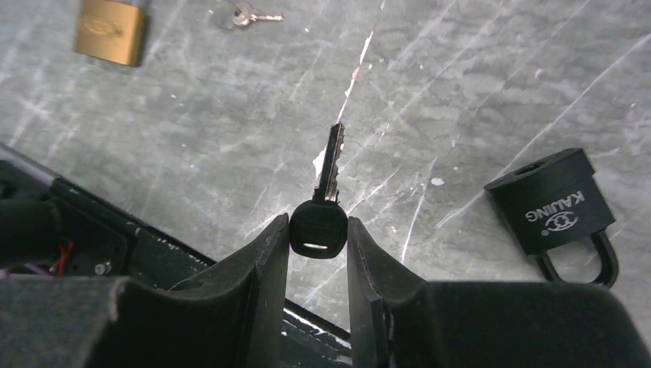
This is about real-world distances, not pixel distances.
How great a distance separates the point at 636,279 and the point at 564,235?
63mm

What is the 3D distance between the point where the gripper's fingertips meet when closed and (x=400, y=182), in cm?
11.0

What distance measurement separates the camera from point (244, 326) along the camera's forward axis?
0.07m

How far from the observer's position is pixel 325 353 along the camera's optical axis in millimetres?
263

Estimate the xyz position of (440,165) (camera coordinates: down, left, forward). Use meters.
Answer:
(-0.012, -0.076, 0.234)

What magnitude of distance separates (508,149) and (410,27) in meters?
0.11

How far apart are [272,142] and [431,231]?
0.457 ft

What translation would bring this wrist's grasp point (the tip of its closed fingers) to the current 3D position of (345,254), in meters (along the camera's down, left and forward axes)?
(0.037, -0.017, 0.107)

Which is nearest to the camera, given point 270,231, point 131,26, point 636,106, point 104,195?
point 270,231

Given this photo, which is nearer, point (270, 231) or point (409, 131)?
point (270, 231)

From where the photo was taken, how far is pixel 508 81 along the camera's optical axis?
22.0cm

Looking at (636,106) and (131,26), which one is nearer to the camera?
(636,106)

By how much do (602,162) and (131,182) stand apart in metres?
0.37

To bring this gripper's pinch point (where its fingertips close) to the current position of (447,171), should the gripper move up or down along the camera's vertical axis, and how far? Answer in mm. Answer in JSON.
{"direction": "up", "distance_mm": 26}

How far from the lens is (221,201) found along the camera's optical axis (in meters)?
0.28

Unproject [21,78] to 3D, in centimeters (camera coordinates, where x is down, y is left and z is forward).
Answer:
(-10.8, 32.2, 34.2)

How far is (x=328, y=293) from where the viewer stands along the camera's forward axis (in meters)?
0.26

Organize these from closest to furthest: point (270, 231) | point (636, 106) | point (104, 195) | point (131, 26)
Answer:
1. point (270, 231)
2. point (636, 106)
3. point (131, 26)
4. point (104, 195)

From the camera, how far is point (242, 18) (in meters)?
0.27

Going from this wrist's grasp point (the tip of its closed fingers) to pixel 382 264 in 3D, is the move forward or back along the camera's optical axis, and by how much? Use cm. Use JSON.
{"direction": "back", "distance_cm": 6.0}

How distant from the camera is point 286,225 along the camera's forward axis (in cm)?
13.1

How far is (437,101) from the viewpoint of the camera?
233 mm

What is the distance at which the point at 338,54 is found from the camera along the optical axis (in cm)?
25.0

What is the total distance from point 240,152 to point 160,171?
0.276 ft

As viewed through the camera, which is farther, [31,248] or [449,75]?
[31,248]

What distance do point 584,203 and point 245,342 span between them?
205 mm

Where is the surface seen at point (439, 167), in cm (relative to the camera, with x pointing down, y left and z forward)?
(-1.1, -7.6, 23.4)
